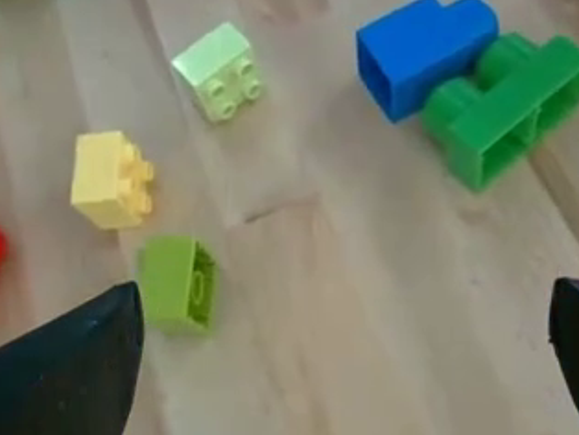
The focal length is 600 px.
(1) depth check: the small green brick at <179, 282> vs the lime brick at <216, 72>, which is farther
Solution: lime brick
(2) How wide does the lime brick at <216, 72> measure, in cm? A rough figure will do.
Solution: 3
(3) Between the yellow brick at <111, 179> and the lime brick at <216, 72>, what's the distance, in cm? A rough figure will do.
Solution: 6
